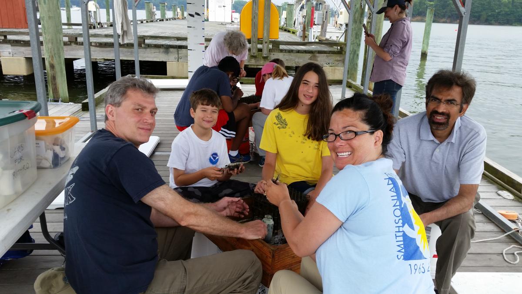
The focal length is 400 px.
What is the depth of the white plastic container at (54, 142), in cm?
194.8
